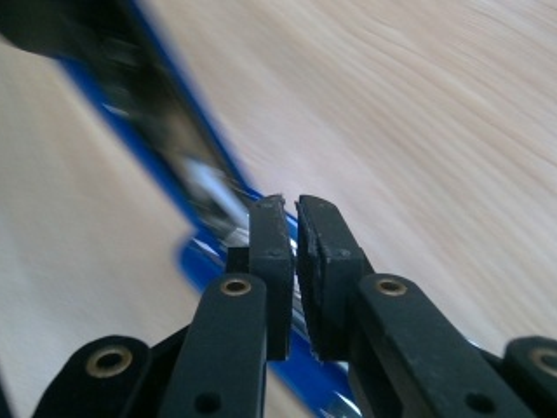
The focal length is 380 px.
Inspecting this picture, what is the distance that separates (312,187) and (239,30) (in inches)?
4.49

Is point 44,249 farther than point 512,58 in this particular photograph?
No

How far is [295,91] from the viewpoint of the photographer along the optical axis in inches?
8.11

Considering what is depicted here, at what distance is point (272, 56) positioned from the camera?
0.711 feet

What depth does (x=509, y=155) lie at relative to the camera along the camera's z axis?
0.187m

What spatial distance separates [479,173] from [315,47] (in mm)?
112

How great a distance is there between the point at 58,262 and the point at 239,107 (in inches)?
4.60

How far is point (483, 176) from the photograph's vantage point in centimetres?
18.3

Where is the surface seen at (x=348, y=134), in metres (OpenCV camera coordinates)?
(0.035, -0.037, 0.194)

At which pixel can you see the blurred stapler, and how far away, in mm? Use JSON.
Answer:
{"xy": [197, 262], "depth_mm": 154}

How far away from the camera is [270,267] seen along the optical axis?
0.226 feet

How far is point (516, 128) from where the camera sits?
19.4 cm

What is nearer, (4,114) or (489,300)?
(489,300)

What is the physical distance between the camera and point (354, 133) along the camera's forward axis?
0.194m

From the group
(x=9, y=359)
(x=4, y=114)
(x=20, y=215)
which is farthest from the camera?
(x=4, y=114)

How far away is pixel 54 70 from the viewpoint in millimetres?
215

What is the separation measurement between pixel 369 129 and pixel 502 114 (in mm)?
68

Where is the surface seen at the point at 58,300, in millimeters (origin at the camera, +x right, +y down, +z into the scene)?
(-96, 40, 160)
